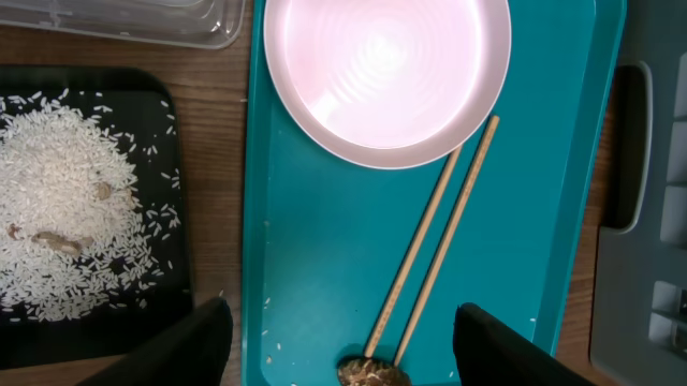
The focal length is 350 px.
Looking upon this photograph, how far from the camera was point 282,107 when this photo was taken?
26.2 cm

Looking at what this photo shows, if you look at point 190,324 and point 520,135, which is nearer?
point 190,324

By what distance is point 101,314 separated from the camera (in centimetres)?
26.1

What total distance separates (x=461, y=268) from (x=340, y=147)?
0.528ft

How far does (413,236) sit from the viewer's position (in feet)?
0.993

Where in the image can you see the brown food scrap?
(370, 372)

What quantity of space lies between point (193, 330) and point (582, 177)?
350 millimetres

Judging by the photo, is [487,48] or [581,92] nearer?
[487,48]

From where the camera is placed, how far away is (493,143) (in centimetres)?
30.3

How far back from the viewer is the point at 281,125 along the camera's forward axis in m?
0.264

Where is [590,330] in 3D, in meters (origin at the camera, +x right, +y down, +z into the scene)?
(0.263, 0.146, 0.369)

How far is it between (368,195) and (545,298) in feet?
0.700

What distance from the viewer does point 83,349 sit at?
241 mm

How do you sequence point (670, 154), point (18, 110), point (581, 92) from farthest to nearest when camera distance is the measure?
point (581, 92), point (670, 154), point (18, 110)

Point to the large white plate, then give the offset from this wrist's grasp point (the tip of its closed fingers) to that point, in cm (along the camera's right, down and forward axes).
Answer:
(386, 70), offset (3.4, -13.0, 17.4)

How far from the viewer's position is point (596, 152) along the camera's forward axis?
0.328 meters

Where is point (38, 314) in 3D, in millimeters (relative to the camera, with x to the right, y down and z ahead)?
(-223, 88, 251)

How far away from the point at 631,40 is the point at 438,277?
0.867 ft

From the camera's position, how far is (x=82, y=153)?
0.780ft
